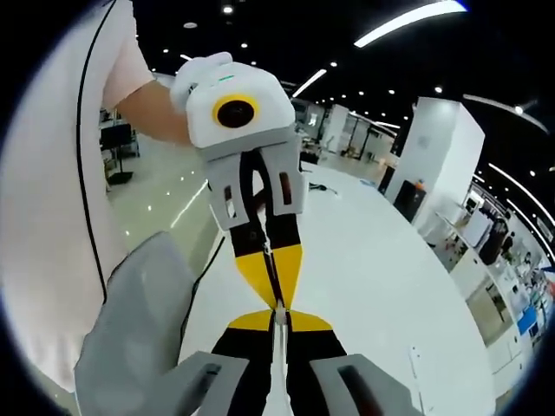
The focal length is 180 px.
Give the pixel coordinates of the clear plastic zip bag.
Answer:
[277, 368]

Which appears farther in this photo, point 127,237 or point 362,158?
point 362,158

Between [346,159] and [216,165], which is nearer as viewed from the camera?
[216,165]

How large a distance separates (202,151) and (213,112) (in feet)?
0.109

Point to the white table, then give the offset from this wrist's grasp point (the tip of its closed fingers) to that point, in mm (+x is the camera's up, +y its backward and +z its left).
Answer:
[381,268], offset (-120, -481, -388)

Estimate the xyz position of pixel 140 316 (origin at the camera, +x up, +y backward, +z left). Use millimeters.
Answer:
(-174, -233, 253)

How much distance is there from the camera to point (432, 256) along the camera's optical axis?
0.779 metres

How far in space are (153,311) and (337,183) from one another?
54.31 inches

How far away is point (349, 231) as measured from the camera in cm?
77.4

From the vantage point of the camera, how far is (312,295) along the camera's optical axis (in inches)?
18.05

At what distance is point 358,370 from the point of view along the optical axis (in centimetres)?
4.4

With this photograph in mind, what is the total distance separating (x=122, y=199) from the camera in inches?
79.79

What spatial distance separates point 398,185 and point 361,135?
444.5 cm

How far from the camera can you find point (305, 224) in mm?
742

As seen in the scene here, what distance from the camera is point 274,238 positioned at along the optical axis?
0.423 feet

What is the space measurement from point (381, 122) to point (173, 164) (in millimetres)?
7086

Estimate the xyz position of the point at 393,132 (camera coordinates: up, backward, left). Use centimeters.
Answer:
(345.5, -533.6, -438.1)

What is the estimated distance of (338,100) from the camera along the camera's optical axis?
17.731ft

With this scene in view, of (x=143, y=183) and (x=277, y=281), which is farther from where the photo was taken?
(x=143, y=183)
